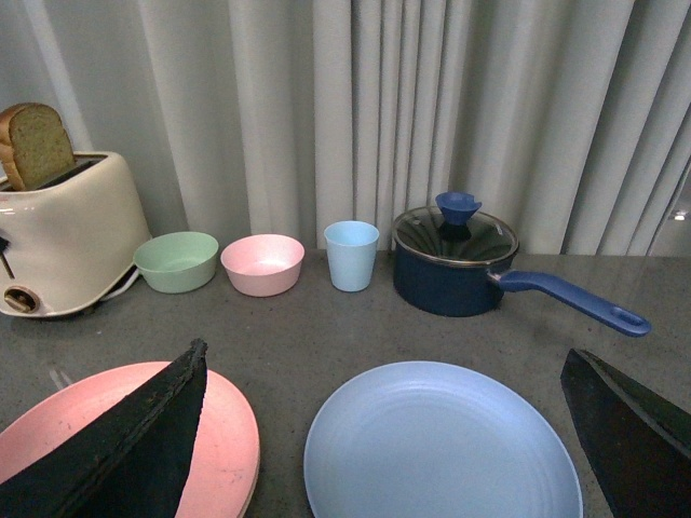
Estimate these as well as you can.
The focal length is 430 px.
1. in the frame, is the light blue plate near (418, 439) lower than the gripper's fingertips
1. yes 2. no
1.
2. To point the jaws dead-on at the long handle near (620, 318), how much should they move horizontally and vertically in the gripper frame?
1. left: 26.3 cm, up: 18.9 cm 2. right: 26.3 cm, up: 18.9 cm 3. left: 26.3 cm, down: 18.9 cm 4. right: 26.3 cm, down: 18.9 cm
4.
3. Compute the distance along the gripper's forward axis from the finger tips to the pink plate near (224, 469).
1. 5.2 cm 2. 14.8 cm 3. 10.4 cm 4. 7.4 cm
2.
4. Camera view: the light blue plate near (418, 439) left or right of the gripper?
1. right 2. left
1.
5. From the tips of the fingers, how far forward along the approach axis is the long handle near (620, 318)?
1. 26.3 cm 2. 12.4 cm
1.
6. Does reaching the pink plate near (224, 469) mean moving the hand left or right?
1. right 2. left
2.
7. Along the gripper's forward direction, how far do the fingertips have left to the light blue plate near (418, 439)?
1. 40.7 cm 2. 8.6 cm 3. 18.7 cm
3.
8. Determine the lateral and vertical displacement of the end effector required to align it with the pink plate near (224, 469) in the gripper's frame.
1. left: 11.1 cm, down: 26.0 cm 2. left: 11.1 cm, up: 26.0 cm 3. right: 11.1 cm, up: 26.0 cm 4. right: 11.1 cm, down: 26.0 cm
1.
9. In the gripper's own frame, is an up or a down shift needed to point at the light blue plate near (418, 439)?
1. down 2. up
1.
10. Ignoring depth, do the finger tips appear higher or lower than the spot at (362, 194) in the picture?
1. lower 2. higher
1.
